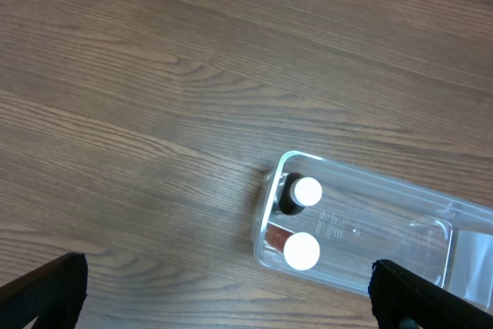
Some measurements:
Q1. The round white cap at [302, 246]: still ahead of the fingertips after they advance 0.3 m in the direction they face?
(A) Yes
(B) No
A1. B

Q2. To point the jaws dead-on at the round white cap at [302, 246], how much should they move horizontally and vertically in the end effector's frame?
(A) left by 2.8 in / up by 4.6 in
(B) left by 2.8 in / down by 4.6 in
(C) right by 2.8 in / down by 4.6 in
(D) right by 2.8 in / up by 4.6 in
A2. C

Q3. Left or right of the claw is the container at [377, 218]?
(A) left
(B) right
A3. B

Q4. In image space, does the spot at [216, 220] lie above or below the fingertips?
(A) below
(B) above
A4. B

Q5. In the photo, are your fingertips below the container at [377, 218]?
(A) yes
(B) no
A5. A

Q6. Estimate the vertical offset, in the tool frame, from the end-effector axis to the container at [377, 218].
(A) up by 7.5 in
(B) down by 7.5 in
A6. B

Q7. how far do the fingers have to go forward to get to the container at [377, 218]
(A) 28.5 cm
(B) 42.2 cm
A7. A

